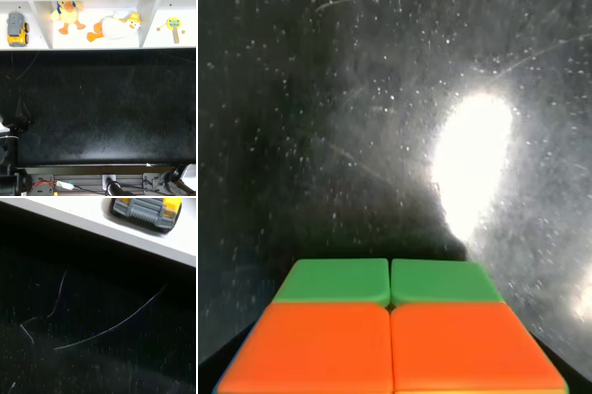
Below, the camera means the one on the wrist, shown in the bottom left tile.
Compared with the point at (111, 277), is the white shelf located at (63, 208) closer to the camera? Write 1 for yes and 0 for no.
1
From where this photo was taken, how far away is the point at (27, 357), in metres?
0.279 metres
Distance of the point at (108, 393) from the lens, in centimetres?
27.5 centimetres
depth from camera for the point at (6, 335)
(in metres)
0.289 metres
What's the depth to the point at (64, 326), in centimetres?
31.5 centimetres
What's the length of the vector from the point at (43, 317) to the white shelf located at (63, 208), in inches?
4.1 inches
